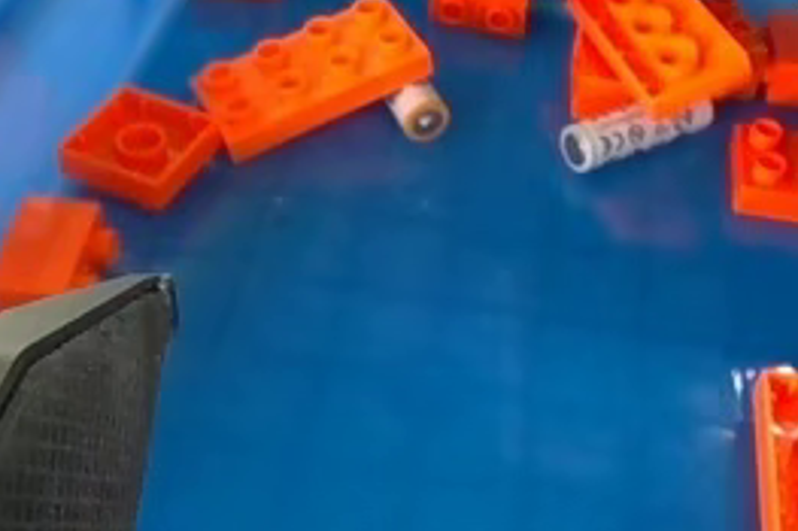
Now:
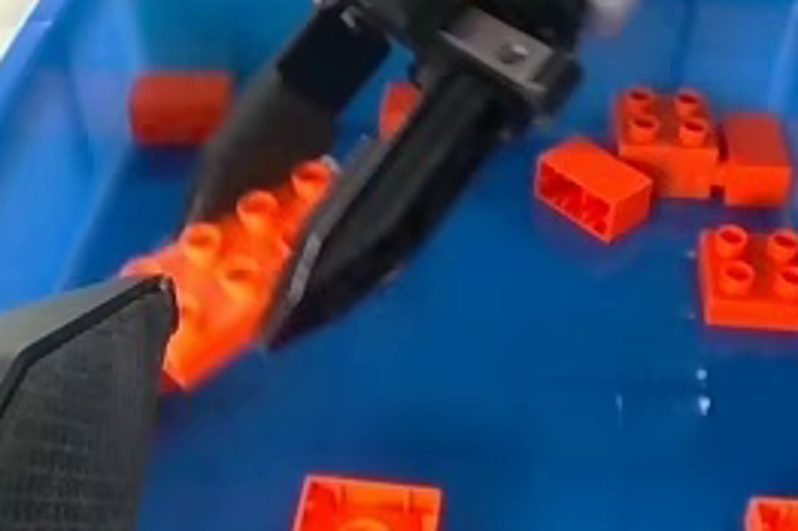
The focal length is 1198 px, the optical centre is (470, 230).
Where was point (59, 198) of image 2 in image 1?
[108, 27]
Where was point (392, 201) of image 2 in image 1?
moved
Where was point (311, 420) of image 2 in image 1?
[335, 257]
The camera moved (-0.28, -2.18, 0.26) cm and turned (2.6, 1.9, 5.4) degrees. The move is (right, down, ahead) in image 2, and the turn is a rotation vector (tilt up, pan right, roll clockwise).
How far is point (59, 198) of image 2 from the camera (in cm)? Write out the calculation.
In image 1: (108, 27)
Lens distortion: small
Corrected for the turn = (108, 27) rotated by (-2.6, -1.9, -5.4) degrees = (51, 117)
Shift in y = 117 - 198 = -81 px
Pixels from centre = 117 - 230 = -113 px
Depth = (focal length * move down - pixels from centre * move ahead) / shift = (1198 * (-2.18) - (-113) * 0.26) / (-81) = (-2611.64 - (-29.38)) / (-81) = -2582.26 / (-81) = 31.9 cm
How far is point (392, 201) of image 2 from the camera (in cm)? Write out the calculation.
In image 1: it moved, so can't triangulate
Depth ~ 25.1 cm
